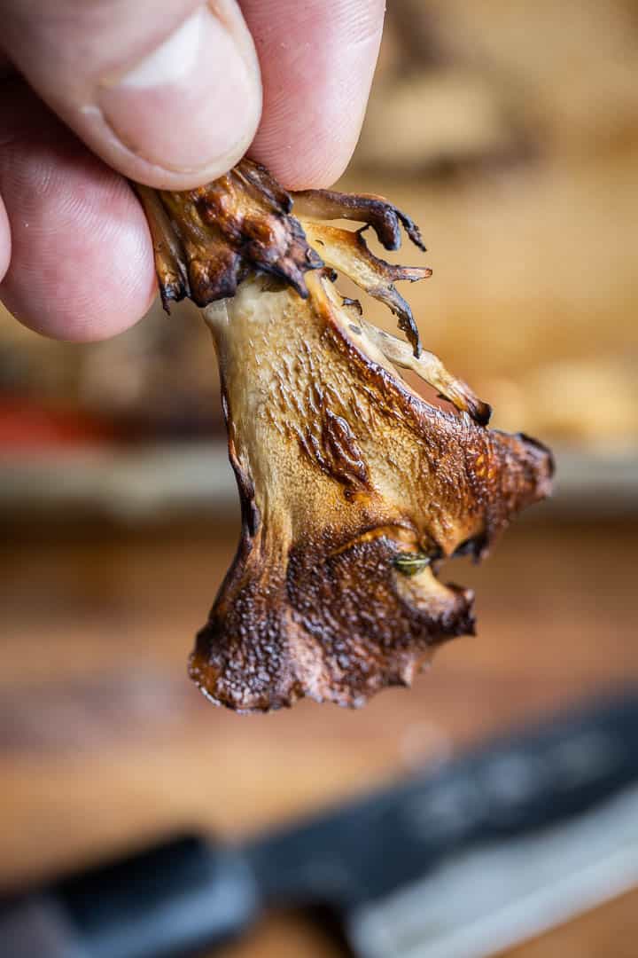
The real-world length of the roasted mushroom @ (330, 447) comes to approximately 2 inches.
